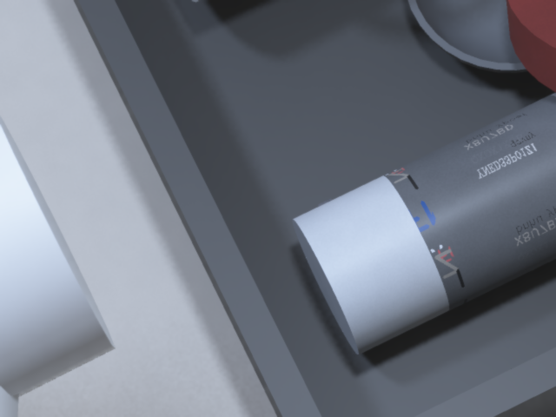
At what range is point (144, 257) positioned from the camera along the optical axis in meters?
0.852

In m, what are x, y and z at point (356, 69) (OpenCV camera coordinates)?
(0.034, -0.060, 0.867)

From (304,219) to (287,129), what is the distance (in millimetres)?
75

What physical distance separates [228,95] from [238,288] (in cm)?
12.8

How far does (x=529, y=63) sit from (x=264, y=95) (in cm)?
12.8

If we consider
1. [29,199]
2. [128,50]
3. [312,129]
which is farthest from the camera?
[312,129]

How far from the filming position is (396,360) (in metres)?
0.827

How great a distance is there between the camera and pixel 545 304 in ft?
2.721

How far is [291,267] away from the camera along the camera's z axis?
0.842 m

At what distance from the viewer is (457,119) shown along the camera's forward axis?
85.7 cm

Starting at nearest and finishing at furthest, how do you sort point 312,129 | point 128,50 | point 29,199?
point 29,199 → point 128,50 → point 312,129

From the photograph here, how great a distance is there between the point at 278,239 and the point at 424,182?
0.084 m

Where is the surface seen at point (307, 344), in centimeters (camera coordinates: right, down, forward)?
(1.2, 5.6, 83.2)

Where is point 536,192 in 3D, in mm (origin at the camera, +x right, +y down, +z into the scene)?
(100, -6, 783)

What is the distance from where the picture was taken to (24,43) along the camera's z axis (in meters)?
0.886

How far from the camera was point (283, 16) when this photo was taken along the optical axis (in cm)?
87.7

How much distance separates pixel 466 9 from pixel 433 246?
0.134 metres

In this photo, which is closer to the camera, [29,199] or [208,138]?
[29,199]

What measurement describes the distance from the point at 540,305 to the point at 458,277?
2.29 inches

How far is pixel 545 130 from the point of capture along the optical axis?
2.594 feet

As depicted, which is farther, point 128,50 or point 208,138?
point 208,138

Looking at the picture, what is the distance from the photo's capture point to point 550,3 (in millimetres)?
786
